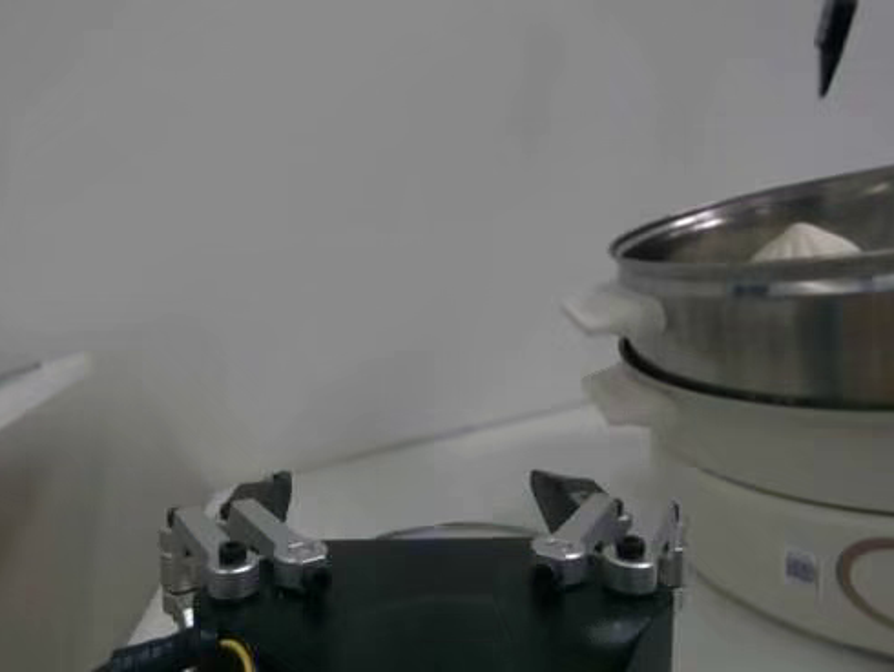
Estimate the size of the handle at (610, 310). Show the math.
Real size ≈ 6.1 cm
Endpoints: (564, 310), (663, 310)
Size in pixels = 663 − 564 = 99 px
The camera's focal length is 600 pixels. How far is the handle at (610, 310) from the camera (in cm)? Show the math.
Depth = focal length × real size ÷ size in pixels = 600 × 6.1 ÷ 99 = 37.0 cm
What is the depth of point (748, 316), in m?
0.294
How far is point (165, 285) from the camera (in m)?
0.699
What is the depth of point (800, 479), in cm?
29.8
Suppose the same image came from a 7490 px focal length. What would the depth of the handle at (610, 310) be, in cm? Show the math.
Depth = focal length × real size ÷ size in pixels = 7490 × 6.1 ÷ 99 = 461.5 cm
